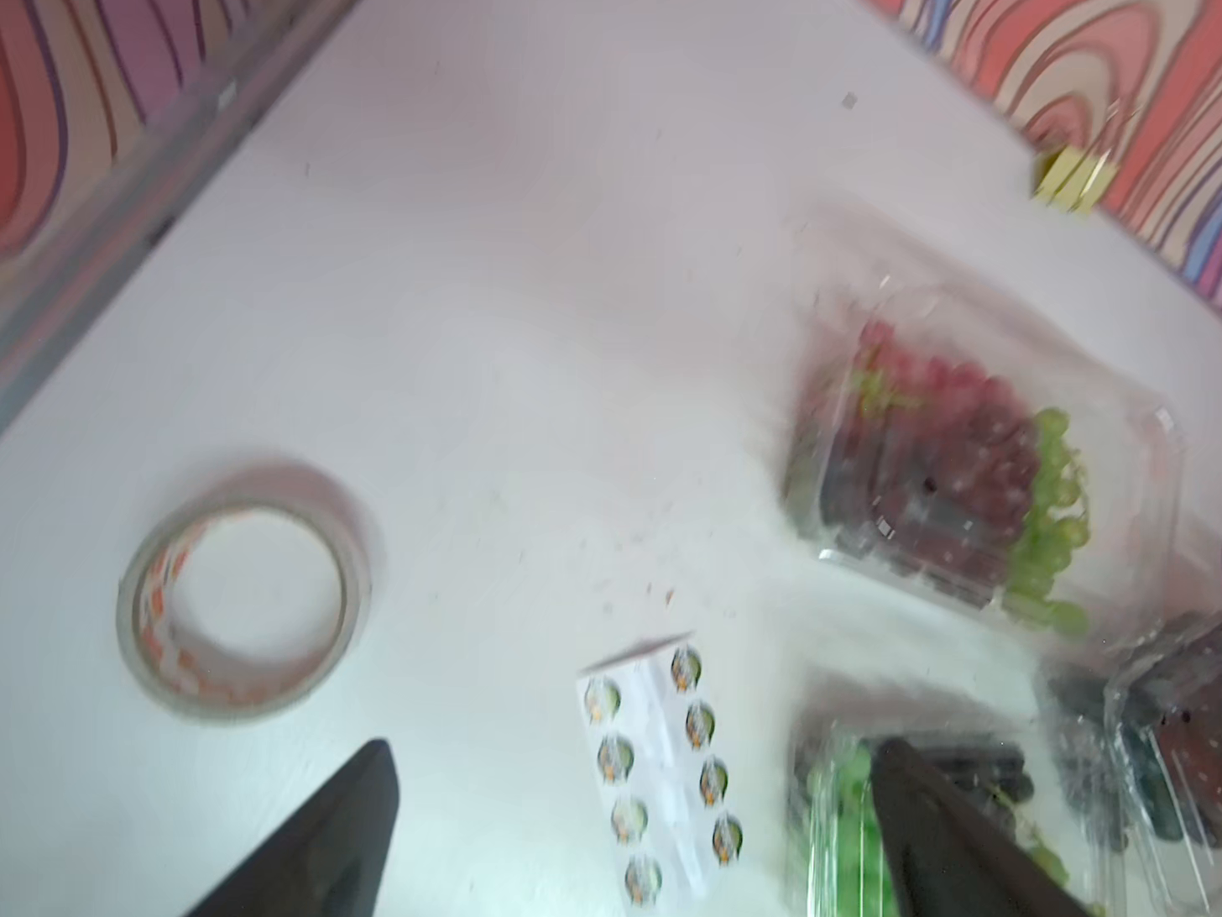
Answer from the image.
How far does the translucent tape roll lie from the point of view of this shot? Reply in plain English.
Around 24.8 centimeters.
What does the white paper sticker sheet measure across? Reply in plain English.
About 6.8 centimeters, judging by the image.
